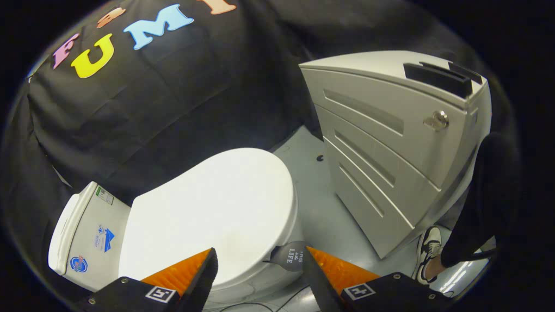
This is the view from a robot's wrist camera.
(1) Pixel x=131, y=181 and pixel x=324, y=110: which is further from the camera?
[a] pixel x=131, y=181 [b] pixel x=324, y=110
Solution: [a] pixel x=131, y=181
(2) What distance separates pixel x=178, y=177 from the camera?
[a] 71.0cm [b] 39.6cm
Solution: [b] 39.6cm
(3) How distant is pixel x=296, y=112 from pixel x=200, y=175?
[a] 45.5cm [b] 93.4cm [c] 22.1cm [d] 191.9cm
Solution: [b] 93.4cm
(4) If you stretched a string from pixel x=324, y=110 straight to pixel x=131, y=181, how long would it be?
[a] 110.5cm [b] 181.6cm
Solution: [a] 110.5cm
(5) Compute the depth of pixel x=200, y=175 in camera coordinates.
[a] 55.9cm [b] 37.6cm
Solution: [b] 37.6cm
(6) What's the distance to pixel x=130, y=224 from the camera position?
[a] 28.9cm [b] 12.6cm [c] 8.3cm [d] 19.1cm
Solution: [a] 28.9cm
